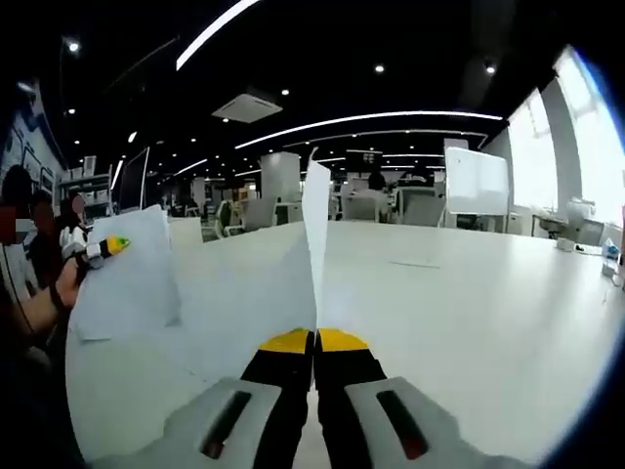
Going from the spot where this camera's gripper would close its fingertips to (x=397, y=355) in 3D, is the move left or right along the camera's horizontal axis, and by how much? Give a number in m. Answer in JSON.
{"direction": "right", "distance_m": 0.071}

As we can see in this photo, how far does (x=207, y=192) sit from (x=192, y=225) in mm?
3626

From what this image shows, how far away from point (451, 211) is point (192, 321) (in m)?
1.928

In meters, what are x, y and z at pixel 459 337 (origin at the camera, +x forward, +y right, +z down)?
(0.166, 0.163, 0.112)

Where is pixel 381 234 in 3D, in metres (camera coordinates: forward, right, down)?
(0.775, 0.267, -0.014)

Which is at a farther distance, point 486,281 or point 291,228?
point 291,228

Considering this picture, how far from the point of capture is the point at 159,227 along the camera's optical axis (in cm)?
32.1

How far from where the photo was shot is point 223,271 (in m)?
0.413

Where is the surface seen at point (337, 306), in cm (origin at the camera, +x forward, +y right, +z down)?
(27.0, 3.3, 9.4)

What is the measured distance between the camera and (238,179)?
527.2cm

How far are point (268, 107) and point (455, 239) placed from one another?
348.6cm

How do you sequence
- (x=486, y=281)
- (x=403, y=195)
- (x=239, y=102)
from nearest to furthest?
(x=486, y=281)
(x=403, y=195)
(x=239, y=102)

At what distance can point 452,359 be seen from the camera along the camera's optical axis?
139 millimetres

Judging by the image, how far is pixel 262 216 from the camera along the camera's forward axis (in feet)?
8.559

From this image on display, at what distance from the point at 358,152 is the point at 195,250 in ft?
9.361

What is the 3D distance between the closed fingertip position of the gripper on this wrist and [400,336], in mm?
118

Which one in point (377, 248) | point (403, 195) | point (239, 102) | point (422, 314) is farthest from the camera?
point (239, 102)

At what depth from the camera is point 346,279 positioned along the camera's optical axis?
0.360m

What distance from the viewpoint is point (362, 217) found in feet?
8.039

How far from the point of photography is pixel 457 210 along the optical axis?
1507 millimetres

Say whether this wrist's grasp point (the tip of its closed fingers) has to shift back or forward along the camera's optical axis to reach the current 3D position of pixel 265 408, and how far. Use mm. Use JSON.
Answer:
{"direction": "back", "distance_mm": 75}

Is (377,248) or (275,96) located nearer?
(377,248)

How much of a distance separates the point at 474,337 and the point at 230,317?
30.1 cm

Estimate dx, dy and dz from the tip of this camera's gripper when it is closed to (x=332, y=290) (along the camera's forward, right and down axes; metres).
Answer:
(0.192, 0.020, 0.029)

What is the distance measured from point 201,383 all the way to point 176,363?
0.042m

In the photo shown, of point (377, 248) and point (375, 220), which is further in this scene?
point (375, 220)

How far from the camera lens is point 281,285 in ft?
1.126
